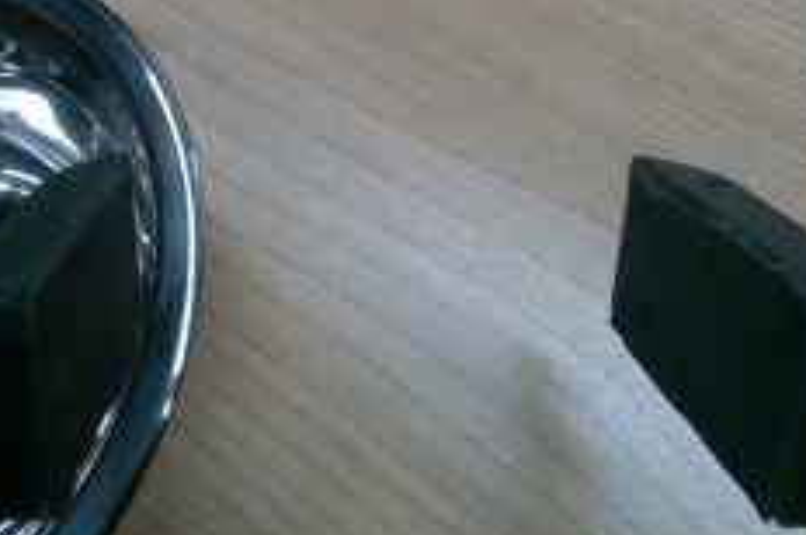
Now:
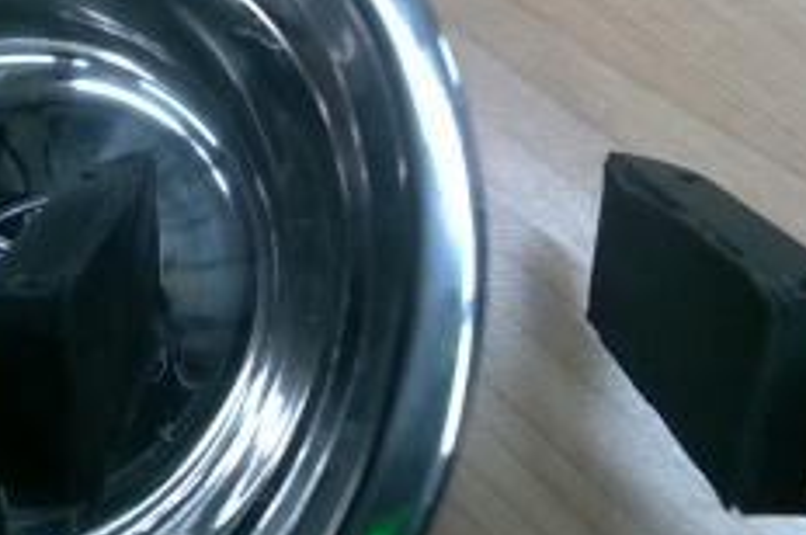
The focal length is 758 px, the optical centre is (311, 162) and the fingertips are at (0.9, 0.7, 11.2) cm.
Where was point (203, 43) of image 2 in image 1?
[63, 143]
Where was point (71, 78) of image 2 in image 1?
out of view
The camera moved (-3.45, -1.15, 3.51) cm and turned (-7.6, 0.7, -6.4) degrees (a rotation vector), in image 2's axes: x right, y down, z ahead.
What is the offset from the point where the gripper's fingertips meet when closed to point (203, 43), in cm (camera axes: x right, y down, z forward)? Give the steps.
Match in image 1: (63, 143)
Lens distortion: small
With the camera's turn undone = (63, 143) rotated by (7.6, -0.7, 6.4) degrees = (58, 13)
Shift in x = 58 - 203 = -145 px
Pixels from centre = 58 - 311 = -253 px
Depth = (focal length × move right - pixels from centre × move ahead) / shift = (758 × (-3.45) - (-253) × 3.51) / (-145) = (-2615.1 - (-888.03)) / (-145) = -1727.07 / (-145) = 11.9 cm
Right of the camera = (x - centre x) × depth / focal length = (203 - 311) × 11.9 / 758 = -1.7 cm
Down from the camera = (y - centre y) × depth / focal length = (43 - 162) × 11.9 / 758 = -1.9 cm
Offset = (right, down, depth) - fingertips = (-1.7, -1.9, 11.9) - (0.9, 0.7, 11.2) = (-2.6, -2.6, 0.7) cm
Between the fingers? no
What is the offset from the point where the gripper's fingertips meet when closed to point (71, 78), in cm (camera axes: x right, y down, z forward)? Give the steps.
Match in image 1: out of view, so can't triangulate
Depth ≈ 12.3 cm
Right of the camera = (x - centre x) × depth / focal length = (71 - 311) × 12.3 / 758 = -3.9 cm
Down from the camera = (y - centre y) × depth / focal length = (78 - 162) × 12.3 / 758 = -1.4 cm
Offset = (right, down, depth) - fingertips = (-3.9, -1.4, 12.3) - (0.9, 0.7, 11.2) = (-4.8, -2.1, 1.1) cm
Between the fingers? no
